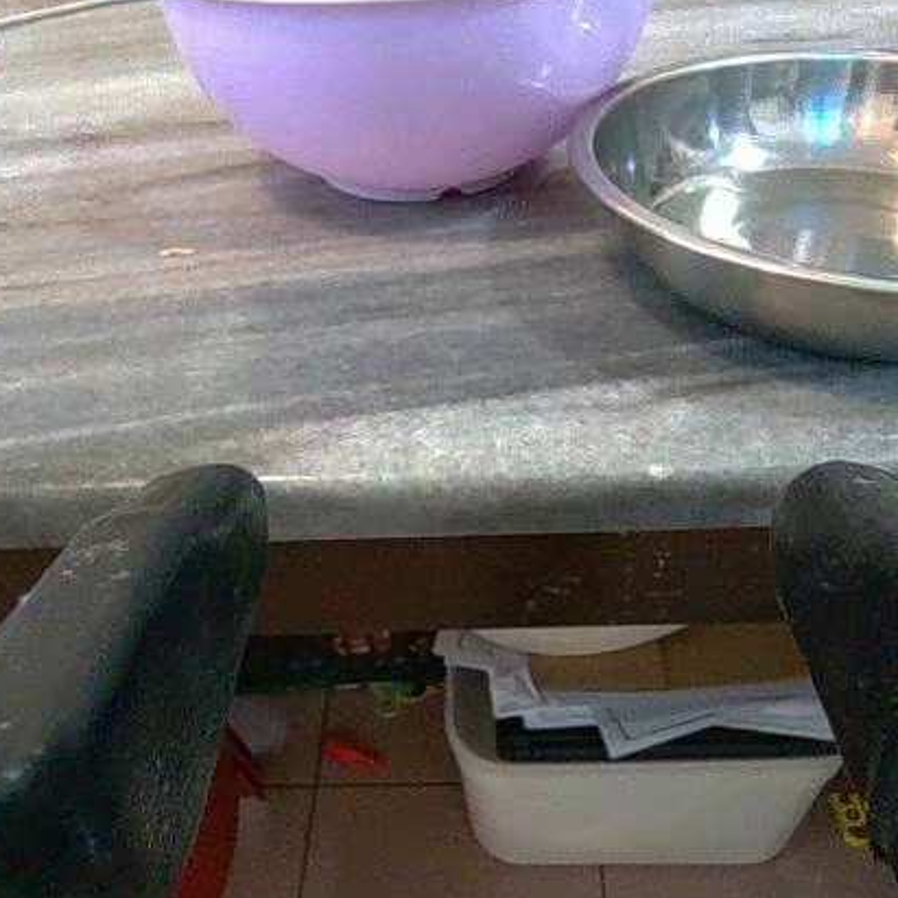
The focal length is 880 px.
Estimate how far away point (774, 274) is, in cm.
16.5
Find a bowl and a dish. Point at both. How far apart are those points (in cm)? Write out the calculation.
Bowl: at (398, 49), depth ≈ 20.2 cm
Dish: at (888, 202), depth ≈ 23.7 cm
Difference across the image ≈ 13.2 cm
Depth difference = 23.7 - 20.2 = 3.5 cm
Total distance = √(difference across the image² + depth difference²) = √(13.2² + 3.5²) = 13.7 cm
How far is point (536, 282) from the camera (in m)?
0.221
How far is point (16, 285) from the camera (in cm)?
23.4
